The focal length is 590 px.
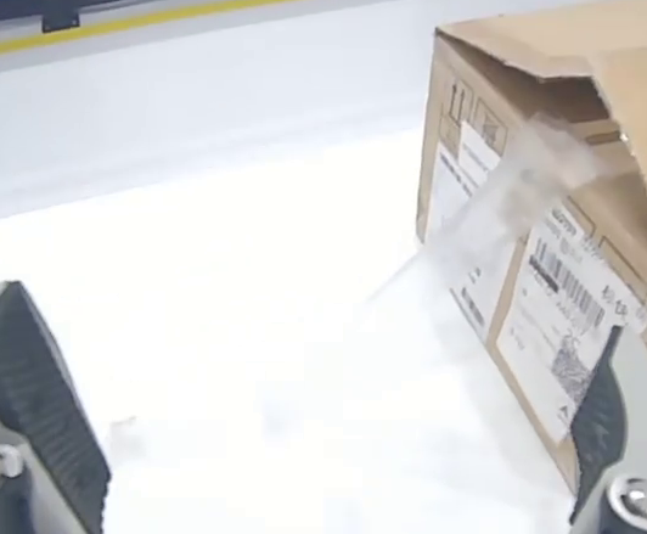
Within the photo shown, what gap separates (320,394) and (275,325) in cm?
6.6

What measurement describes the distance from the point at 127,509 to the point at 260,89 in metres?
1.617

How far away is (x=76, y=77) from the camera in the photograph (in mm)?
1881

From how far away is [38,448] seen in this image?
84mm

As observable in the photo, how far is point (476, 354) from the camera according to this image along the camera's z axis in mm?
390

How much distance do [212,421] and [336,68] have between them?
5.463 ft

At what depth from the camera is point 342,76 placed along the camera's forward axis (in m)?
1.828

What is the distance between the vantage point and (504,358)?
0.361 metres

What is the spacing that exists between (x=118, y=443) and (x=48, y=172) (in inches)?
54.65

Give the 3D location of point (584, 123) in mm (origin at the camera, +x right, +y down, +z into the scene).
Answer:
(124, -68, 280)

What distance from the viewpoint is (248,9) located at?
2154 mm

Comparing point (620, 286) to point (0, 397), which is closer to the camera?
point (0, 397)

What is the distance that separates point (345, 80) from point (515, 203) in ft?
5.274

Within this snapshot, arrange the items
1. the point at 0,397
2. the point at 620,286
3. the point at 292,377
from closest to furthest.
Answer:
the point at 0,397, the point at 620,286, the point at 292,377

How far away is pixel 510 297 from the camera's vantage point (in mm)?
337

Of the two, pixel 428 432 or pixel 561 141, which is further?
pixel 428 432

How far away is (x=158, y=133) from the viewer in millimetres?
1660

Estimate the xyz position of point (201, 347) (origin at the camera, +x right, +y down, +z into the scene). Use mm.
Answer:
(-84, 56, 401)

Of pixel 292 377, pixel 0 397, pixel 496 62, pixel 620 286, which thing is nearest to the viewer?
pixel 0 397

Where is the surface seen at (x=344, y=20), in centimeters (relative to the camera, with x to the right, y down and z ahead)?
(7.6, -86.1, 207.3)

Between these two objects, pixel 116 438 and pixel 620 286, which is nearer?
pixel 620 286

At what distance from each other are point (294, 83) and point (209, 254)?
1.456 meters

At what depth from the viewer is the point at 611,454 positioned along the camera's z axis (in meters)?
0.093
